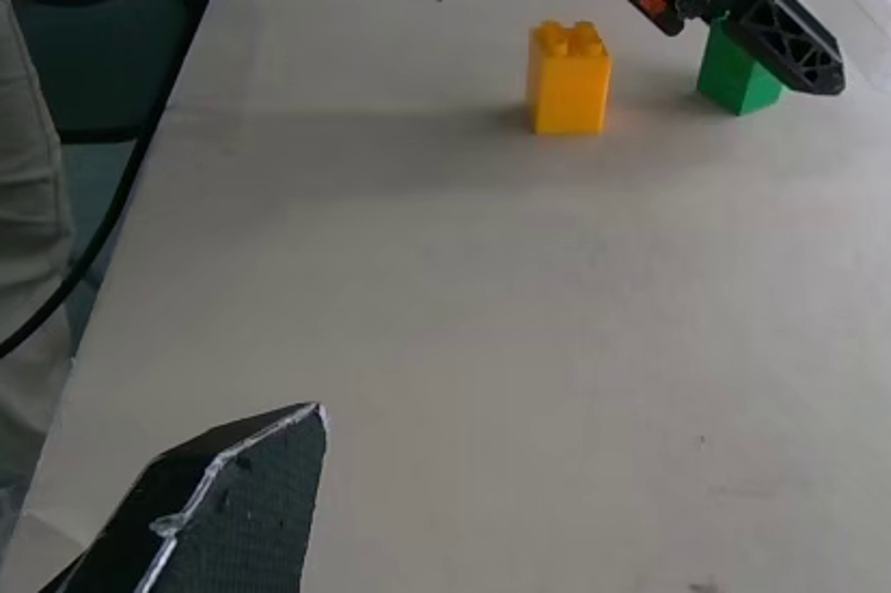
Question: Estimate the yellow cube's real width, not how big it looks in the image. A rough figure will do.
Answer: 3cm

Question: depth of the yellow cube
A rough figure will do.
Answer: 35cm

